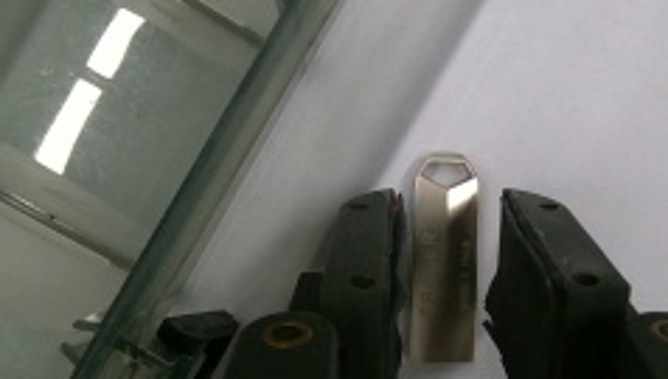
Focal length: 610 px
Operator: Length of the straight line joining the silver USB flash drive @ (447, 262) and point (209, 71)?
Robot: about 55 mm
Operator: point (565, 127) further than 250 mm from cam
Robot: no
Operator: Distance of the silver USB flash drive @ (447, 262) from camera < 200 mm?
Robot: yes
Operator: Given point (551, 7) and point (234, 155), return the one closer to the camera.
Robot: point (234, 155)
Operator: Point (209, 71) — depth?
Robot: about 117 mm
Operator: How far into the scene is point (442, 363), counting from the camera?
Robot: about 109 mm
